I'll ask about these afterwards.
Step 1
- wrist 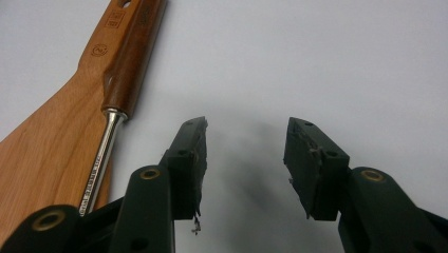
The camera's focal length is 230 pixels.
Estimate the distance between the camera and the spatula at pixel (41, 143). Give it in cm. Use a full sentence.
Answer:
Seen from the camera, the spatula at pixel (41, 143) lies at a depth of 12.9cm.
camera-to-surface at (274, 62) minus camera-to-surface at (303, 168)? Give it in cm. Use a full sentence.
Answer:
The distance from the camera to the surface at (274, 62) exceeds that to the surface at (303, 168) by 8.0cm.
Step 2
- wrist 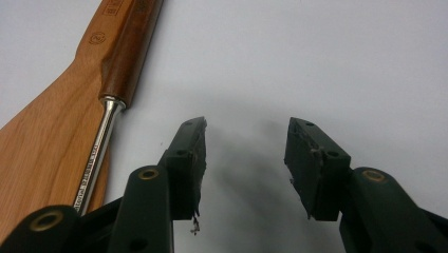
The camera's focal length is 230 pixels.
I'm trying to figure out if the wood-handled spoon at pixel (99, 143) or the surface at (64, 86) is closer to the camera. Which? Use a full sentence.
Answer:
Between the wood-handled spoon at pixel (99, 143) and the surface at (64, 86), the one closer to the camera is the wood-handled spoon at pixel (99, 143).
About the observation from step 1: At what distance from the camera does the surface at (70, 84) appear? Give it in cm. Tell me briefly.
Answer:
The surface at (70, 84) lies at roughly 14.8cm from the camera.
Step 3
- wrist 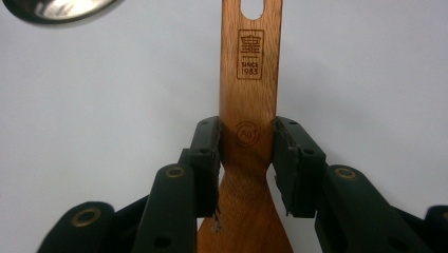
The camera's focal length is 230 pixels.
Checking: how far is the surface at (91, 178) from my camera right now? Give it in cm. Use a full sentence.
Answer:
The camera sees the surface at (91, 178) at a depth of 17.1cm.
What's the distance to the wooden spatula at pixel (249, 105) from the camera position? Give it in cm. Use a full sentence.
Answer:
From where the picture was taken, the wooden spatula at pixel (249, 105) is about 9.5cm away.
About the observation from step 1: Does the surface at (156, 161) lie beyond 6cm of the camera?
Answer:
Yes.
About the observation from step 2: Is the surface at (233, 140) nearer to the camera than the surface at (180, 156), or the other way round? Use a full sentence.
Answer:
Of the surface at (180, 156) and the surface at (233, 140), the one in front from the camera's view is the surface at (180, 156).
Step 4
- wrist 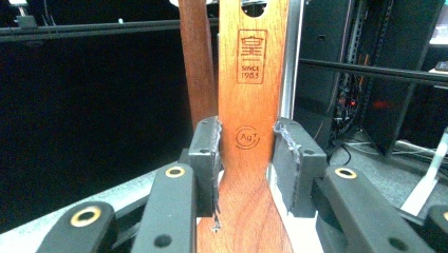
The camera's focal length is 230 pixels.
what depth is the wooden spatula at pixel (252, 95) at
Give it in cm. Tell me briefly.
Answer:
The depth of the wooden spatula at pixel (252, 95) is 9.4cm.
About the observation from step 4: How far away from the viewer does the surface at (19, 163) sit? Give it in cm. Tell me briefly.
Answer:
The surface at (19, 163) is at a depth of 96.6cm.
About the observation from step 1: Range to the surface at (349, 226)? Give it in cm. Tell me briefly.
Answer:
From the lens, the surface at (349, 226) is about 6.7cm away.
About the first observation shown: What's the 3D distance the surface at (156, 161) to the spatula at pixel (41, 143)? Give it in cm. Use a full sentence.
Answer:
As the crow flies, the surface at (156, 161) to the spatula at pixel (41, 143) is 6.5cm.
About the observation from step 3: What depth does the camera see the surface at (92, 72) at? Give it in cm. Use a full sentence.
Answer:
The z-distance from the camera to the surface at (92, 72) is 19.7cm.
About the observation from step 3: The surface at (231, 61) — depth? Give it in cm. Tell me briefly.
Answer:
The surface at (231, 61) is at a depth of 9.3cm.
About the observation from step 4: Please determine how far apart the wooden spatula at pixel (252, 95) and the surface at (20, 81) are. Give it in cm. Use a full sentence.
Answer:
The distance from the wooden spatula at pixel (252, 95) to the surface at (20, 81) is 112.5cm.
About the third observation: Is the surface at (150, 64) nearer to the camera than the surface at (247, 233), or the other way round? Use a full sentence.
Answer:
Between the surface at (247, 233) and the surface at (150, 64), the lens is nearest to the surface at (247, 233).
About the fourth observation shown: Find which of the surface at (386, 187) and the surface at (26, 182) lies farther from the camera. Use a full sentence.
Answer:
Checking the surface at (386, 187) against the surface at (26, 182), the farther from the camera turns out to be the surface at (386, 187).
